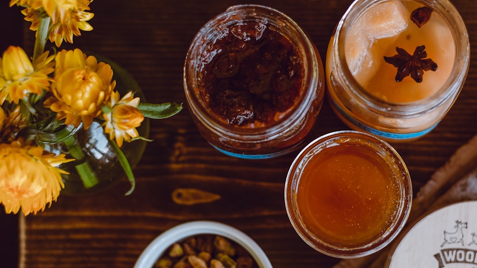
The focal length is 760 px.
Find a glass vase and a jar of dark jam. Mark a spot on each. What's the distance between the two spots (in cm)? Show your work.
Glass vase: at (95, 146), depth: about 40.9 cm
Jar of dark jam: at (253, 82), depth: about 40.6 cm
Difference in the image plane: about 9.1 cm
Depth difference = 40.9 - 40.6 = 0.3 cm
Straight-line distance = sqrt(difference in the image plane^2 + depth difference^2) = sqrt(9.1^2 + 0.3^2) = 9.1 cm
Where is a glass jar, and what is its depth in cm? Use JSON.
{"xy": [388, 81], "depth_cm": 41.0}
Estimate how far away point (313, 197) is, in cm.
44.4
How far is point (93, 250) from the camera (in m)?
0.478
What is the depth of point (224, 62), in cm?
40.8
